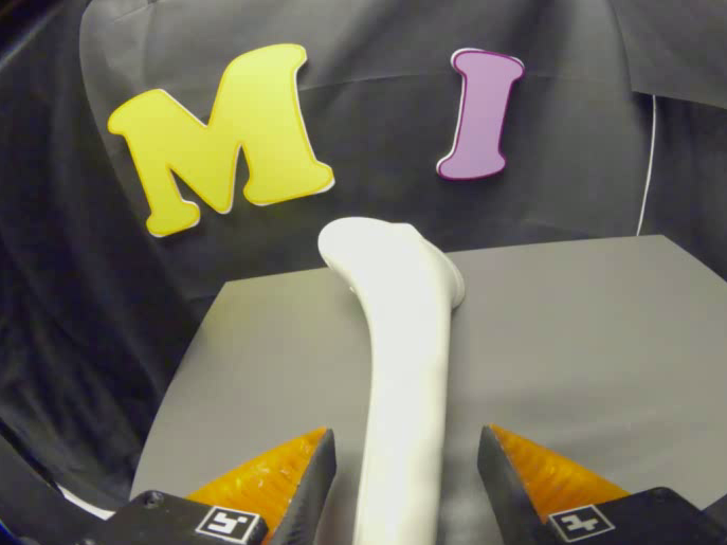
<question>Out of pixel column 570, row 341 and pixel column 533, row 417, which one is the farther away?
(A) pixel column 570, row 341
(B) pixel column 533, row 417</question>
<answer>A</answer>
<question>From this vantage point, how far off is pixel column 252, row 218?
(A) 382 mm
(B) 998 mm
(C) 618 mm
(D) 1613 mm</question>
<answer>C</answer>
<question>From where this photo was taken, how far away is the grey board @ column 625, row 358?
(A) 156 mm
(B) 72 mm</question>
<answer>A</answer>
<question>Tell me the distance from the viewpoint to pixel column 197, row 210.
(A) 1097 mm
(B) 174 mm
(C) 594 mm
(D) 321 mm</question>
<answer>C</answer>
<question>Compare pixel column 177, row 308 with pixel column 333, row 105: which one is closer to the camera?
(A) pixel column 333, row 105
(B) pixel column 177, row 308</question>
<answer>B</answer>
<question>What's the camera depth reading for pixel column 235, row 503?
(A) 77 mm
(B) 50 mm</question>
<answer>A</answer>
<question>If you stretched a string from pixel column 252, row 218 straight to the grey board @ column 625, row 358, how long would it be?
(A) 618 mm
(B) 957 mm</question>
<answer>A</answer>
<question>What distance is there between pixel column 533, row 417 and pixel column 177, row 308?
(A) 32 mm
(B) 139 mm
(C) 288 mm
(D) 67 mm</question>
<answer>C</answer>
